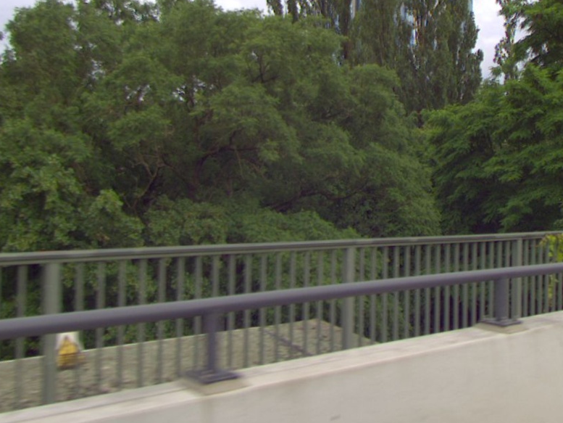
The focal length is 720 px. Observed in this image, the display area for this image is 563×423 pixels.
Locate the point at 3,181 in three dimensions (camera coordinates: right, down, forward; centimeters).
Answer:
(-594, -63, 1553)

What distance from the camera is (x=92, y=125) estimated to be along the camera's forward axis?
19.4 meters

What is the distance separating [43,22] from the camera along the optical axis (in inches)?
704

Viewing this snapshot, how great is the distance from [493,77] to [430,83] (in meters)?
25.0

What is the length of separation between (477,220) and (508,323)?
4.33 metres

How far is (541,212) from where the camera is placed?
3019 centimetres

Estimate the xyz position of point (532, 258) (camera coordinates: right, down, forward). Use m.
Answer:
(2.40, 0.43, 6.82)

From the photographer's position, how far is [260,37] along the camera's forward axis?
655 inches

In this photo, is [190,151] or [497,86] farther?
[497,86]

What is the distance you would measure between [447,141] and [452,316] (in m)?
8.14

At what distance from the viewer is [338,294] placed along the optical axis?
50.0 ft

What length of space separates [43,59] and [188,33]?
351 centimetres

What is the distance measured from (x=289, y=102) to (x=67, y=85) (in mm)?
6629

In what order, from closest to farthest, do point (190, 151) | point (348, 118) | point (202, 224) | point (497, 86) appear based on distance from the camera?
point (202, 224) < point (190, 151) < point (348, 118) < point (497, 86)

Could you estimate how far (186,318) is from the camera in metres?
16.0

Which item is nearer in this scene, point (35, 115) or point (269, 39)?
point (269, 39)

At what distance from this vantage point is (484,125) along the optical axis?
90.5 ft

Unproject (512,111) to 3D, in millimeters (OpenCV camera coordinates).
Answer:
(8284, -3443, 25400)

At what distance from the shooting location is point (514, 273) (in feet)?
21.6

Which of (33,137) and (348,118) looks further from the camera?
(348,118)

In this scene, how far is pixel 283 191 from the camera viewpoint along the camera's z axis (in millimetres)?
22165

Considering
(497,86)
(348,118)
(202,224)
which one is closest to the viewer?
(202,224)

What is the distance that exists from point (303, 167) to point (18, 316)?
8.92 meters
